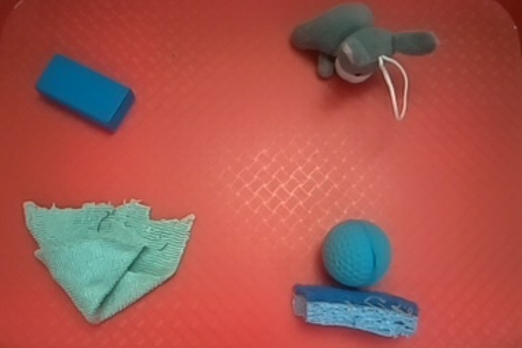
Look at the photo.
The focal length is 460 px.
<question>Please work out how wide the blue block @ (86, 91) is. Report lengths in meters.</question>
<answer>0.030 meters</answer>
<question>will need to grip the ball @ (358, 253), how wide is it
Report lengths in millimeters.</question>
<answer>39 millimeters</answer>
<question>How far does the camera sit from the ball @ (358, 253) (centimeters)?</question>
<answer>25.9 centimeters</answer>
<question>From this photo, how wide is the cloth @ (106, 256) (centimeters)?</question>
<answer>8.4 centimeters</answer>
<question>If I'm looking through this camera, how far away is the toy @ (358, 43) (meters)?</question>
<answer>0.264 meters</answer>
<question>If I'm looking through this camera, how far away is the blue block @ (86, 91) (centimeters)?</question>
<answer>29.0 centimeters</answer>
